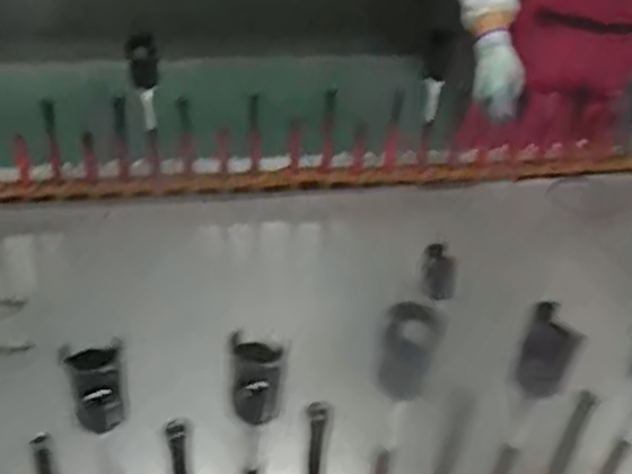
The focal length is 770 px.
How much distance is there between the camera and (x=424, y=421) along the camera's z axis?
632mm

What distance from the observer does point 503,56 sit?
62.71 inches

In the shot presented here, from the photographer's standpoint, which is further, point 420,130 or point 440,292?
point 420,130

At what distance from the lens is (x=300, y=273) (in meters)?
1.152

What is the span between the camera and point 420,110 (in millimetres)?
1198

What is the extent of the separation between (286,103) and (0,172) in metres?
0.452

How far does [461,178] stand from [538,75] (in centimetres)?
58.4

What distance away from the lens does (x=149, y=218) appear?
3.885 ft

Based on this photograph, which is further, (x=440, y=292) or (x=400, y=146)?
(x=400, y=146)

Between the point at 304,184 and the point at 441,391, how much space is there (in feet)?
2.187

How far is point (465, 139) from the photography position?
164.6cm

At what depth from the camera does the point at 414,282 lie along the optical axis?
3.366 feet

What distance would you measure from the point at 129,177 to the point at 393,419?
69.4 centimetres

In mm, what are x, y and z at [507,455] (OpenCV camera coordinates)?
(160, 183, 651)

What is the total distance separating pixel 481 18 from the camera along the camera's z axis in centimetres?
161.5

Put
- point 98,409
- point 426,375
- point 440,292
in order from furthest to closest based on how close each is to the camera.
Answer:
point 440,292
point 426,375
point 98,409

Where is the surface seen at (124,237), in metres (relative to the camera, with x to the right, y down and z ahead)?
(-0.294, 0.001, 1.177)

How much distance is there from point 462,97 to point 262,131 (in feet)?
1.927

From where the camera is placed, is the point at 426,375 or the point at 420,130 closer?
the point at 426,375

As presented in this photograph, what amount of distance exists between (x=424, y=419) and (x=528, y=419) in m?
0.085

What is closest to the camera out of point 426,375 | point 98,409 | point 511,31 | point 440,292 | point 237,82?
point 98,409

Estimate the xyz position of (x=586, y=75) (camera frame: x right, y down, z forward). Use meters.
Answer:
(0.594, -0.356, 1.717)

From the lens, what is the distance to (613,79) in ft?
5.611
